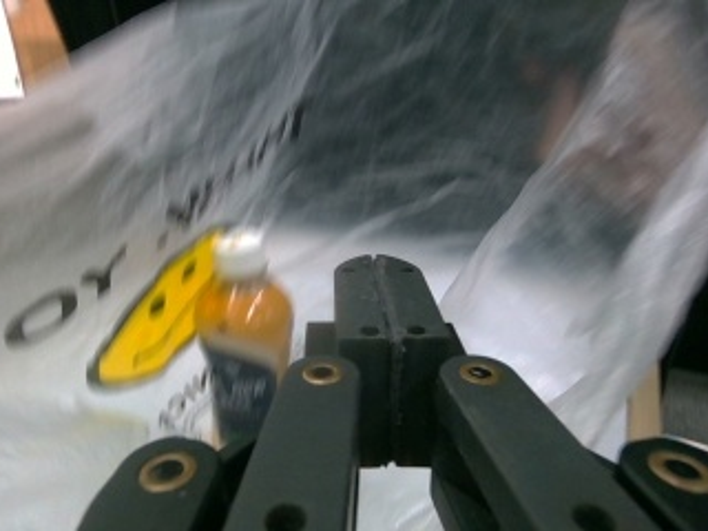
Q1. Which is further into the scene, the spot at (251, 321) or the spot at (501, 421)?
A1. The spot at (251, 321)

Q2. Please determine how far apart the spot at (501, 421) and the spot at (481, 397) are. Use centimeters.
A2. 0.5cm

Q3. What distance is the spot at (417, 443) from the camera at, in centimeters?
A3. 8.3cm

Q4. Which object lies further away from the lens, the spot at (368, 339) or the spot at (25, 421)?
A4. The spot at (25, 421)

Q5. The spot at (397, 439) is how far from the camera, in centimeters?
A5. 8.4cm

Q6. How far does the spot at (481, 397) lie from the point of view of this shot, in centimeters?
A6. 6.8cm

